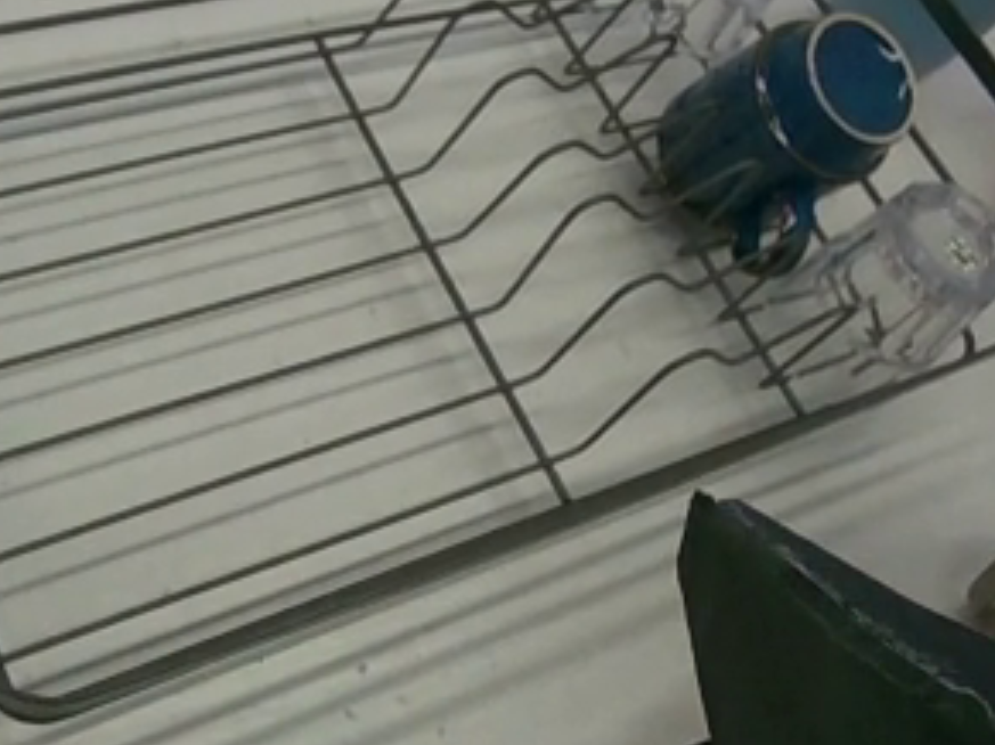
Assess: is the dark blue cup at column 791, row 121 too wide for a finger spread of 2 in? Write 1 for yes and 0 for no.
=> 1
Should the dark blue cup go left or right if it is to be horizontally centred in this photo?
=> left
